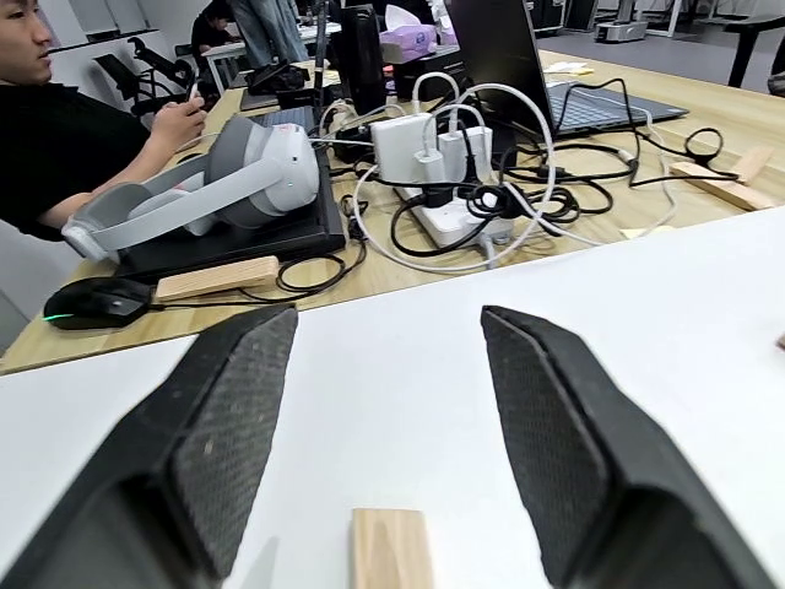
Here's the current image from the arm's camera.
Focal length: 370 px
How far off is the wooden block at <390, 536> from whoever took this picture?
Answer: Roughly 187 mm
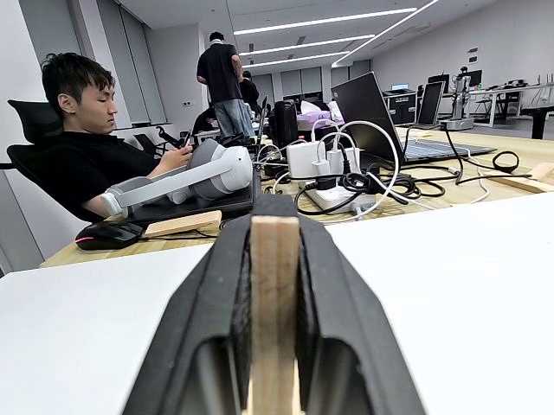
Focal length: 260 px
How far off is the wooden block at <210, 220> from whoever took this picture?
Answer: Roughly 412 mm
